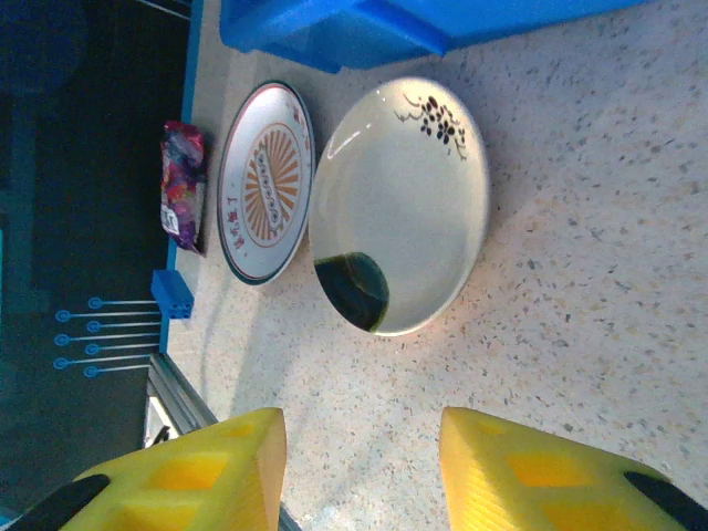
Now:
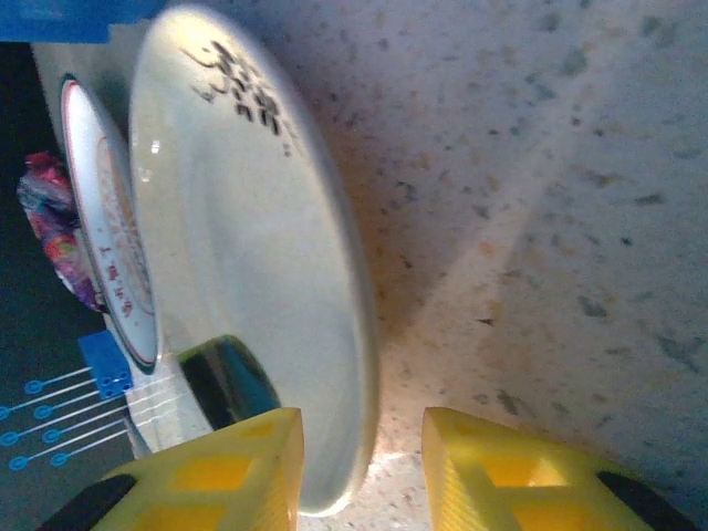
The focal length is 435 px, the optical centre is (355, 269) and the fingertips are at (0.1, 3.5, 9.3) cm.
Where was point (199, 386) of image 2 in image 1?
[327, 280]
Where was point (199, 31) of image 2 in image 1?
[425, 90]
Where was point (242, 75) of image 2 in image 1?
[437, 114]
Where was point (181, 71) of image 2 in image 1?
[394, 103]
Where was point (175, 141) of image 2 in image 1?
[363, 135]
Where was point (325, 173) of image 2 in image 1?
[478, 167]
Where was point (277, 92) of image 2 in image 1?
[460, 126]
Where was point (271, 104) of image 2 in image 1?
[450, 129]
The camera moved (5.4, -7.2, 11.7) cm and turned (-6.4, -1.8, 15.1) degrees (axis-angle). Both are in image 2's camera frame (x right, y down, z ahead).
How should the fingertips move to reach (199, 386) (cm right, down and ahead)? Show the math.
In image 1: (327, 280)
Lens distortion: small
Without the rotation = (327, 280) rotated by (6.4, 1.8, -15.1) degrees = (338, 237)
Parallax in y = 237 - 386 = -149 px
Pixels from centre = 237 - 269 = -32 px
Depth = (focal length * move down - pixels from centre * move ahead) / parallax = (435 * (-7.2) - (-32) * 11.7) / (-149) = (-3132 - (-374.4)) / (-149) = -2757.6 / (-149) = 18.5 cm
Right of the camera = (x - centre x) * depth / focal length = (199 - 355) * 18.5 / 435 = -6.6 cm
Down from the camera = (y - centre y) * depth / focal length = (386 - 269) * 18.5 / 435 = 5.0 cm
Offset = (right, down, depth) - fingertips = (-6.6, 5.0, 18.5) - (0.1, 3.5, 9.3) = (-6.7, 1.5, 9.2) cm
Between the fingers? no
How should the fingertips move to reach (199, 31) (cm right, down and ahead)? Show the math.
In image 1: (425, 90)
Lens distortion: small
Without the rotation = (425, 90) rotated by (6.4, 1.8, -15.1) degrees = (385, 15)
Parallax in x = 385 - 199 = 186 px
Pixels from centre = 385 - 355 = 30 px
Depth = (focal length * move right - pixels from centre * move ahead) / parallax = (435 * 5.4 - 30 * 11.7) / 186 = (2349 - 351) / 186 = 1998 / 186 = 10.7 cm
Right of the camera = (x - centre x) * depth / focal length = (199 - 355) * 10.7 / 435 = -3.8 cm
Down from the camera = (y - centre y) * depth / focal length = (31 - 269) * 10.7 / 435 = -5.9 cm
Offset = (right, down, depth) - fingertips = (-3.8, -5.9, 10.7) - (0.1, 3.5, 9.3) = (-3.9, -9.4, 1.4) cm
Between the fingers? no
